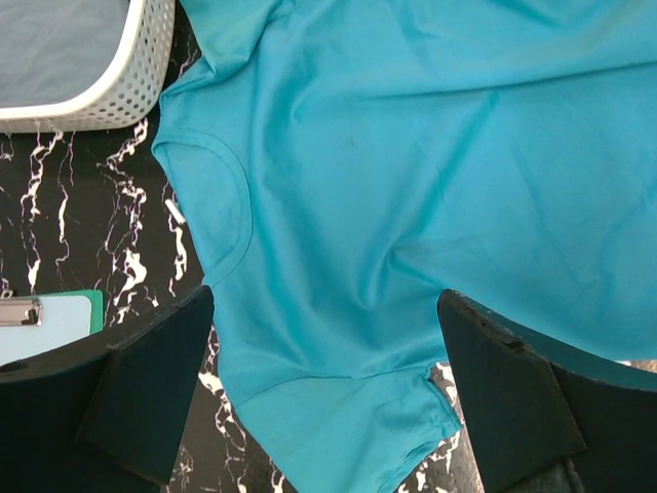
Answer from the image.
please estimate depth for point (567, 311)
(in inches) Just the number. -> 11.9
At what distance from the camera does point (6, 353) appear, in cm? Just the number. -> 41.7
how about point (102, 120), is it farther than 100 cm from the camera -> No
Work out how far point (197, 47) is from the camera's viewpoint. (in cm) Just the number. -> 42.6
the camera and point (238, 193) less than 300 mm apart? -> No
